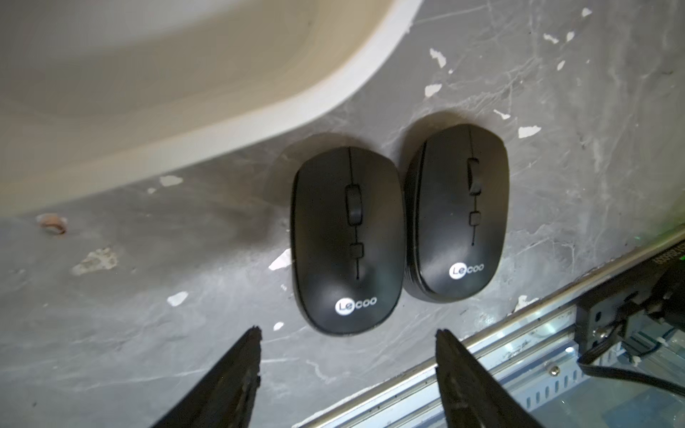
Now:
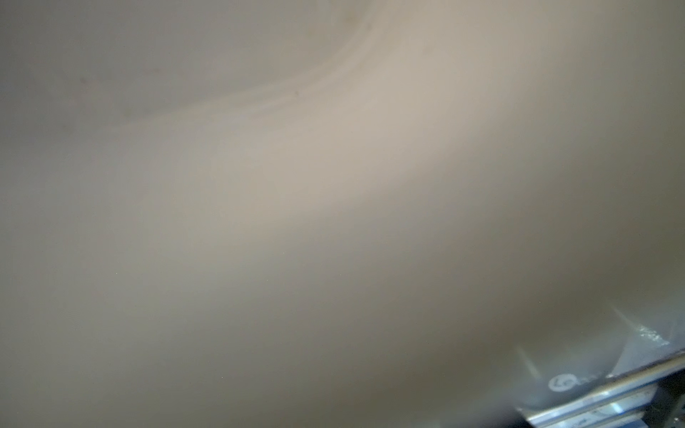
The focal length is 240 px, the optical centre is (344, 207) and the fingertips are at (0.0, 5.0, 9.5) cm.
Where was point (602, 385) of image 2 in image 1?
[532, 308]
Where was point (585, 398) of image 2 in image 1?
[521, 319]
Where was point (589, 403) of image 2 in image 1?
[525, 323]
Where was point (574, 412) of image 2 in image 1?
[515, 333]
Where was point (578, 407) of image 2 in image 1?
[517, 328]
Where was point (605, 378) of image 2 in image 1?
[533, 302]
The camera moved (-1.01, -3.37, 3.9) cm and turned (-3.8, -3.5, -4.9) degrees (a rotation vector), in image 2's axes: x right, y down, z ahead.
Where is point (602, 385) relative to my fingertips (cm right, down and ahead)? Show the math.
In image 1: (532, 308)
Lens distortion: small
With the camera's turn undone = (532, 308) rotated by (3.8, 3.5, 4.9) degrees = (542, 311)
Disparity in y = 311 - 385 = -74 px
Pixels from centre = 311 - 207 = 104 px
Depth = (focal length * move down - pixels from centre * move ahead) / disparity = (240 * (-3.37) - 104 * 3.9) / (-74) = (-808.8 - 405.6) / (-74) = -1214.4 / (-74) = 16.4 cm
Right of the camera ~ 17.7 cm
Down from the camera ~ 11.4 cm
Offset = (right, down, depth) - fingertips = (17.7, 11.4, 16.4) - (0.0, 5.0, 9.5) = (17.7, 6.4, 6.9) cm
Would the fingertips close on that exact spot? no
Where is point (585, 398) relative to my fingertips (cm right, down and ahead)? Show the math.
In image 1: (521, 319)
Lens distortion: small
With the camera's turn undone = (521, 319) rotated by (3.8, 3.5, 4.9) degrees = (529, 320)
Disparity in y = 320 - 398 = -78 px
Pixels from centre = 320 - 207 = 113 px
Depth = (focal length * move down - pixels from centre * move ahead) / disparity = (240 * (-3.37) - 113 * 3.9) / (-78) = (-808.8 - 440.7) / (-78) = -1249.5 / (-78) = 16.0 cm
Right of the camera ~ 16.2 cm
Down from the camera ~ 12.0 cm
Offset = (right, down, depth) - fingertips = (16.2, 12.0, 16.0) - (0.0, 5.0, 9.5) = (16.2, 7.0, 6.5) cm
Would the fingertips close on that exact spot? no
